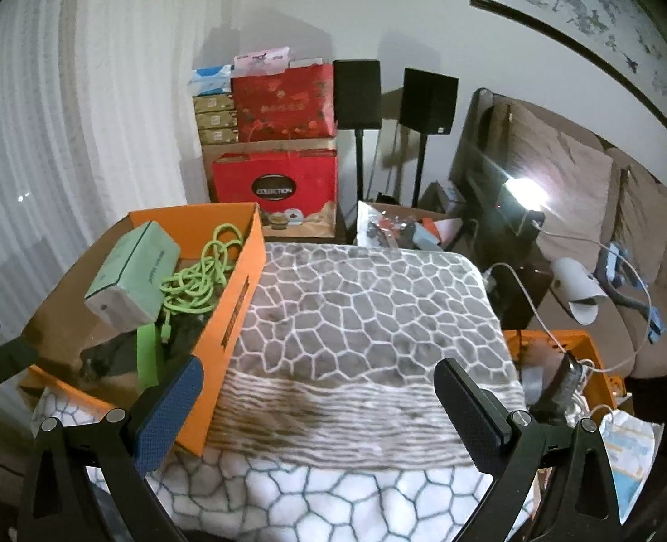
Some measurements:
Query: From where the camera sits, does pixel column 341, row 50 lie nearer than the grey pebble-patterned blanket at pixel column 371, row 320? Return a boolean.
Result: False
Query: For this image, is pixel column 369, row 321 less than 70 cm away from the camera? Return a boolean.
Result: True
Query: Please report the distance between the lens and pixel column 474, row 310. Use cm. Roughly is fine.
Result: I'd say 34 cm.
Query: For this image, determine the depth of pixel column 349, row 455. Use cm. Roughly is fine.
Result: Pixel column 349, row 455 sits about 20 cm away.
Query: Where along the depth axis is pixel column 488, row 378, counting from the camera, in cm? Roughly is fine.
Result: Around 26 cm.
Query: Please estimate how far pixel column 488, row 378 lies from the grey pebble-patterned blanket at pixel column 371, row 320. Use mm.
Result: It comes to 156 mm.
